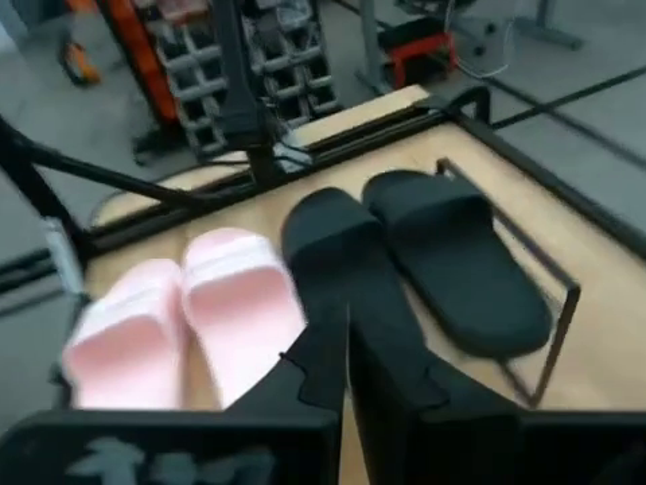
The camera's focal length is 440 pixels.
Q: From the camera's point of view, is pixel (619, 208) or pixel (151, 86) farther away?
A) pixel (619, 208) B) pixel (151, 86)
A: B
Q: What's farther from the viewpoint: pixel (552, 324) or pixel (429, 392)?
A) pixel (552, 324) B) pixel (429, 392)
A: A
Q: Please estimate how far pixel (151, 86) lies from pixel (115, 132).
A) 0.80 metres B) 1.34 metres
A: A
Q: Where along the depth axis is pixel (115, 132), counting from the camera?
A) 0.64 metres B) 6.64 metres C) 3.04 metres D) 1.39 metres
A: C
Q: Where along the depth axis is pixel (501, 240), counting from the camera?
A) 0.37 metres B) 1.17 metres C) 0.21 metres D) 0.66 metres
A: A
